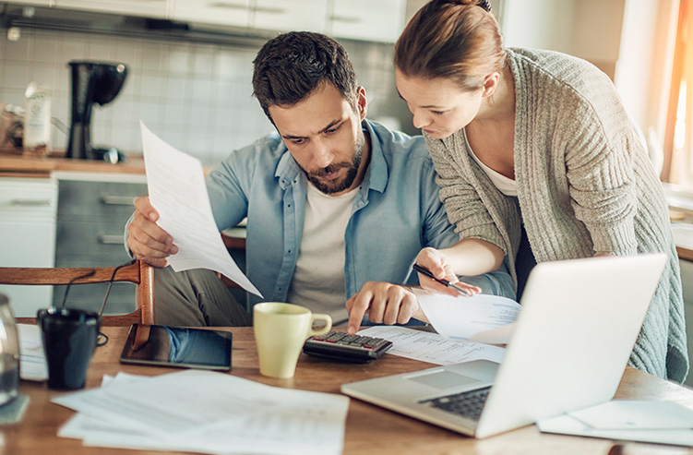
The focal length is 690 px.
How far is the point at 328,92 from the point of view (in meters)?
1.48

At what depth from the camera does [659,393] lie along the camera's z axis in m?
0.96

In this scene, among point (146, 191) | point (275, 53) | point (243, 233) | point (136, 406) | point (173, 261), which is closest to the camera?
point (136, 406)

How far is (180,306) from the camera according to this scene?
1343mm

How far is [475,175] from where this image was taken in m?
1.47

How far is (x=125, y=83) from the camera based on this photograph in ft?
10.6

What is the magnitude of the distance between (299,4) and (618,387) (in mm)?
2652

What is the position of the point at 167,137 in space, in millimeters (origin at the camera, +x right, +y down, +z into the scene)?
(-897, -448, 3439)

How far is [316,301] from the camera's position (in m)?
1.67

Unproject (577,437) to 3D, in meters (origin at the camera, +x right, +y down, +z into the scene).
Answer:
(0.26, 0.24, 0.78)

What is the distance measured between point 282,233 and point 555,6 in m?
2.35

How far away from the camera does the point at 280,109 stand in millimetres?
1480

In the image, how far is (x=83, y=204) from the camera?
2768 mm

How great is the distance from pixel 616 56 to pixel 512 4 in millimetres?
566

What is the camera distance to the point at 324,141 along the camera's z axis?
59.0 inches

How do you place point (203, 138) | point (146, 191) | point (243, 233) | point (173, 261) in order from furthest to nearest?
point (203, 138), point (146, 191), point (243, 233), point (173, 261)

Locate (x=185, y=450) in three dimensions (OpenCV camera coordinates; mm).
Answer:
(-155, 216, 664)

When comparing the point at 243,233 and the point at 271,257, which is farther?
the point at 243,233

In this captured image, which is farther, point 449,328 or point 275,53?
point 275,53

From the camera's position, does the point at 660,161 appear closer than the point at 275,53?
No

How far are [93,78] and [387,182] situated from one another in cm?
176

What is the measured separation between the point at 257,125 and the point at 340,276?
80.7 inches

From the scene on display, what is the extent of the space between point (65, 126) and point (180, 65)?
0.62 metres
